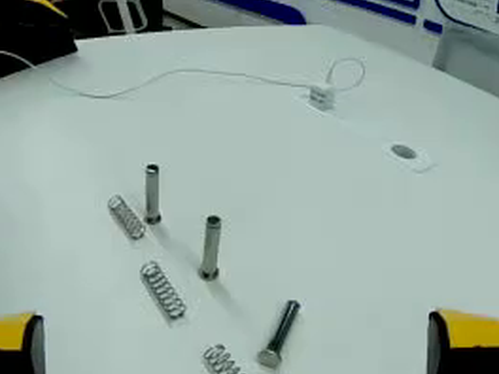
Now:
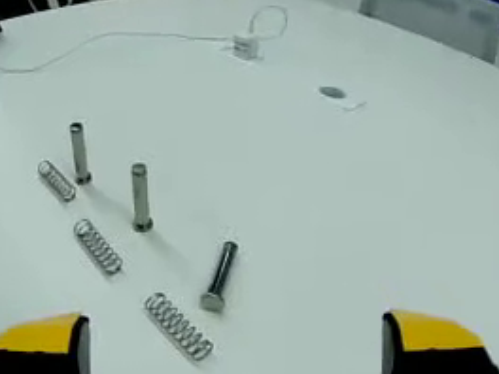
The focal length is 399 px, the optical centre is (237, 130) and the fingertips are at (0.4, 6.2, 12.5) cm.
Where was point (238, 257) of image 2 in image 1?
[299, 317]
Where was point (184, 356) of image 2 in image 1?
out of view
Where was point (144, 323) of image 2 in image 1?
[201, 372]
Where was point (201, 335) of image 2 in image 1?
out of view
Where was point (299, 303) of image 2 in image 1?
[353, 366]
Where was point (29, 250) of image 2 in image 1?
[92, 283]
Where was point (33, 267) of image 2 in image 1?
[94, 301]
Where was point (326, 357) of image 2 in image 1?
out of view
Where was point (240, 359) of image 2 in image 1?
out of view
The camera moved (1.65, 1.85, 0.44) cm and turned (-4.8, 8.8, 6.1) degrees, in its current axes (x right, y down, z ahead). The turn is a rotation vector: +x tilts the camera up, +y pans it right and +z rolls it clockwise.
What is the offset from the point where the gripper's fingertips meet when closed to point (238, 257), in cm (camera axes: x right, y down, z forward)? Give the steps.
Same point in image 1: (299, 317)
Lens distortion: too large to triangulate
Estimated depth ≈ 28.9 cm
Right of the camera ≈ 0.1 cm
Down from the camera ≈ 9.6 cm
Offset = (right, down, depth) - fingertips = (0.1, 9.6, 28.9) - (0.4, 6.2, 12.5) = (-0.3, 3.4, 16.4) cm
If I closed now, would that point be between the fingertips? no
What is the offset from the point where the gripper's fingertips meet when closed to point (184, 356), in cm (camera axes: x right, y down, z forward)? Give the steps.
Same point in image 1: out of view, so can't triangulate
Estimated depth ≈ 21.3 cm
Right of the camera ≈ -3.2 cm
Down from the camera ≈ 13.7 cm
Offset = (right, down, depth) - fingertips = (-3.2, 13.7, 21.3) - (0.4, 6.2, 12.5) = (-3.6, 7.5, 8.8) cm
If I closed now, would that point be between the fingertips? no
